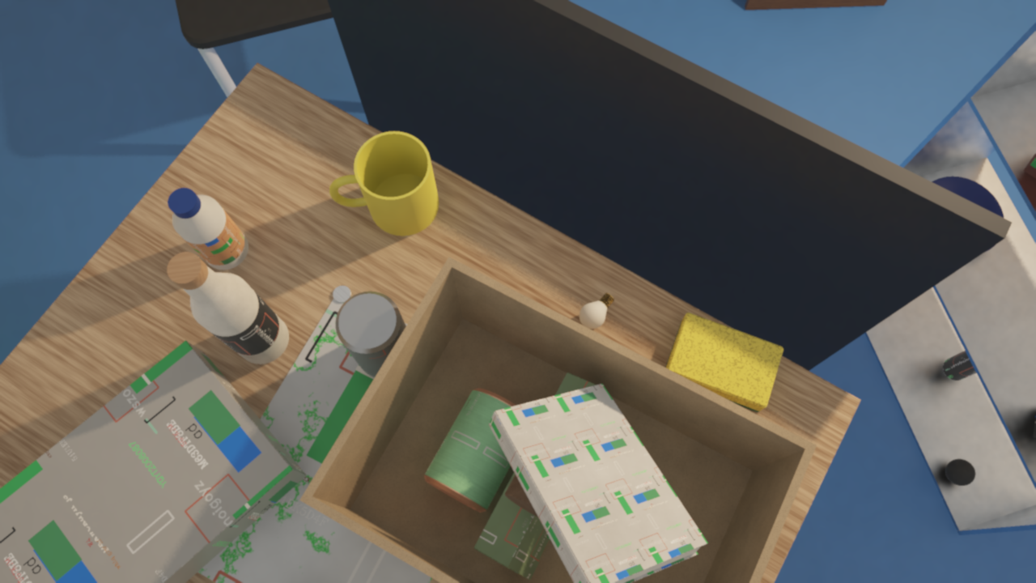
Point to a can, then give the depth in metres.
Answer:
[369,329], 0.795 metres

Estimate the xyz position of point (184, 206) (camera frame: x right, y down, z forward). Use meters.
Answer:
(-0.348, -0.089, 0.828)

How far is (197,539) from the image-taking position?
2.591 ft

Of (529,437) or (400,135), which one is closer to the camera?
(529,437)

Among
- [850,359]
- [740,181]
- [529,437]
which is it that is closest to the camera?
[529,437]

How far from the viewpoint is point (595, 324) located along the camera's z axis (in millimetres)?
902

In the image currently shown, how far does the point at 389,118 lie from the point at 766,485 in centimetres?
89.9

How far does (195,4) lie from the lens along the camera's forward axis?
5.192 feet

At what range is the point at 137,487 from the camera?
80.6cm

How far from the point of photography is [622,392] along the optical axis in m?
0.855

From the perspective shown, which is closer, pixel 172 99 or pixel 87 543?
pixel 87 543

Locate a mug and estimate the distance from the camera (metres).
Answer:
(391, 176), 0.984 metres

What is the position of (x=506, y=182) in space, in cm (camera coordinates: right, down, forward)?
(-2.0, -18.2, 132.9)

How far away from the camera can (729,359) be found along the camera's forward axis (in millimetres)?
883

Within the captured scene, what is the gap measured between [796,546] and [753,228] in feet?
3.127

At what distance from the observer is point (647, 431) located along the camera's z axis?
0.881 m

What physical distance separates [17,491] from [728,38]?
74.64 inches

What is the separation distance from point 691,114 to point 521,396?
1.209 feet

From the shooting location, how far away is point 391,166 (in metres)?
0.962
